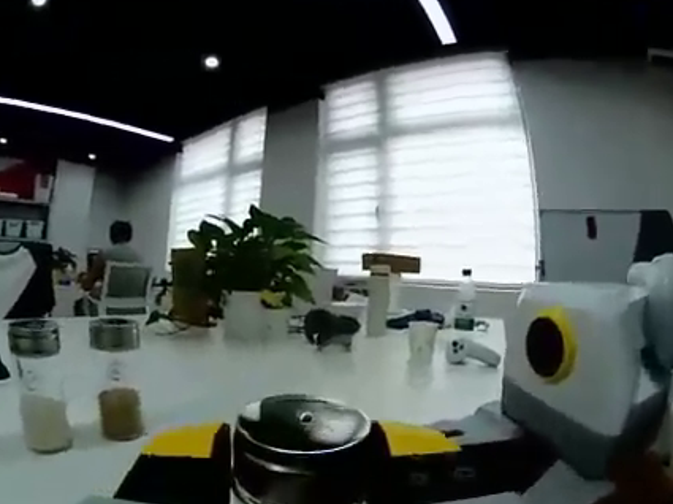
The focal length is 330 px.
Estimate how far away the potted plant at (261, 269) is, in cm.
93.4
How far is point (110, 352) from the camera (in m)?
0.278
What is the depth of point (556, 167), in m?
1.547
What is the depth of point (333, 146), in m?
2.680
